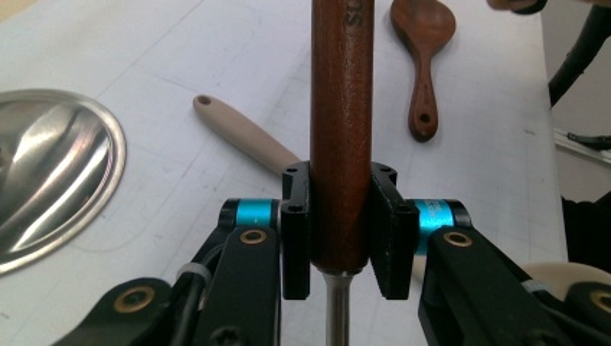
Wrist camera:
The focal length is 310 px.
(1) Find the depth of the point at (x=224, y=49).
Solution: 0.294 m
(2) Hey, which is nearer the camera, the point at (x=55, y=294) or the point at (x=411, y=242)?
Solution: the point at (x=411, y=242)
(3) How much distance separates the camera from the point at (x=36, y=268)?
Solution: 0.178 m
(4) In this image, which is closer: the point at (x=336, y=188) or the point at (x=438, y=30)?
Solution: the point at (x=336, y=188)
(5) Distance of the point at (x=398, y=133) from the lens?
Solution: 0.263 m
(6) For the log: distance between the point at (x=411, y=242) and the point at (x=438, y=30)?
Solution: 0.323 m
